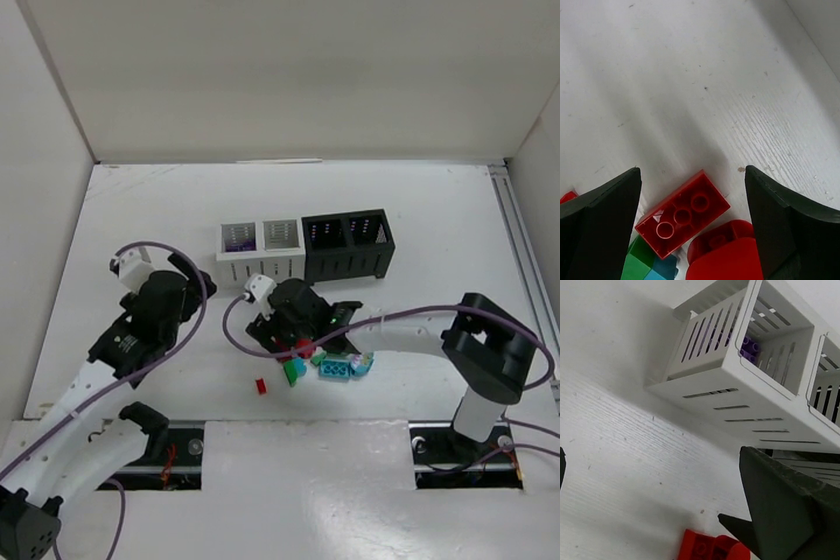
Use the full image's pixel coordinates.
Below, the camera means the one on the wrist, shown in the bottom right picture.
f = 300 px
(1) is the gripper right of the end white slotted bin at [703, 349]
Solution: No
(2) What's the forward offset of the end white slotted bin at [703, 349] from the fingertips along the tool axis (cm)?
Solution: Around 13.6 centimeters
